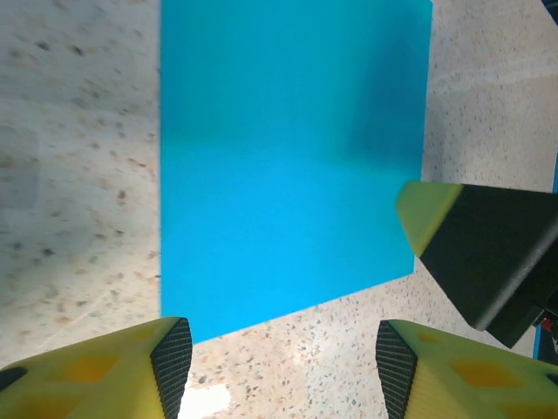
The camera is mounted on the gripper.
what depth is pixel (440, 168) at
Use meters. 0.262 meters or so.
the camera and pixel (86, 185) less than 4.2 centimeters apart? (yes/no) no
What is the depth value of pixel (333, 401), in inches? The depth is 7.9 inches.
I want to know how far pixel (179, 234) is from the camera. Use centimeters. Its depth is about 12.6 centimeters.
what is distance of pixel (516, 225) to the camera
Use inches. Roughly 4.8 inches.
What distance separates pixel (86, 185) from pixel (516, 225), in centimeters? 14.8 centimeters
